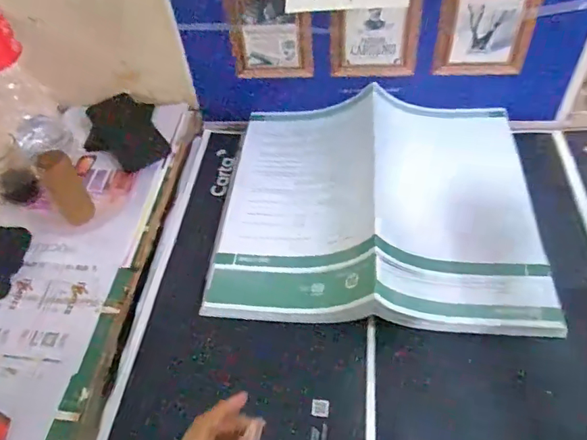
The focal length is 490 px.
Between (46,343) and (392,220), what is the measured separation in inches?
18.00

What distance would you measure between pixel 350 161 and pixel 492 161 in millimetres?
207

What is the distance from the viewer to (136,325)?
602mm

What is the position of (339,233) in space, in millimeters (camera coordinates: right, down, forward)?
(64, 19, 676)

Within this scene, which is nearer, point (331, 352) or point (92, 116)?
point (331, 352)

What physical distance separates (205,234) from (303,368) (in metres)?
0.255

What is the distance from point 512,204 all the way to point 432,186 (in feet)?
0.352

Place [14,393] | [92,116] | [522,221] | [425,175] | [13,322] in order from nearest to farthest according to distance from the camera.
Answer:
1. [14,393]
2. [13,322]
3. [522,221]
4. [425,175]
5. [92,116]

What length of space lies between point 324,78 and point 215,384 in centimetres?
48.1

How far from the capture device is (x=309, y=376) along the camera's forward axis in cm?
55.0

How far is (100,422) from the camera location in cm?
51.6

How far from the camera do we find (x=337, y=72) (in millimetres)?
753

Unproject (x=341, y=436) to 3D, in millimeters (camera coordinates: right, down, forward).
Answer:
(49, 224, 506)

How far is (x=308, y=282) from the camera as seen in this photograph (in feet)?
1.966

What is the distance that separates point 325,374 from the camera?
0.551 m

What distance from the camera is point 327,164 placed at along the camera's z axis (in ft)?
2.414

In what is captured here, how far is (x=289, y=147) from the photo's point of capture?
2.459 ft

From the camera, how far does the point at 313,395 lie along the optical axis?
21.11 inches

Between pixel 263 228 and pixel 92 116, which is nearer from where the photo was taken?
pixel 263 228

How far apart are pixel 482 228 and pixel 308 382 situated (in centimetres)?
30.3

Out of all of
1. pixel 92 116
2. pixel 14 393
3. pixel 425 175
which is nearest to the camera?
pixel 14 393

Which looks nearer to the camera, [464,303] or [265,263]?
[464,303]

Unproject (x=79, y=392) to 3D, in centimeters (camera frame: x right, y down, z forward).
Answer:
(-22.8, 18.4, 51.4)
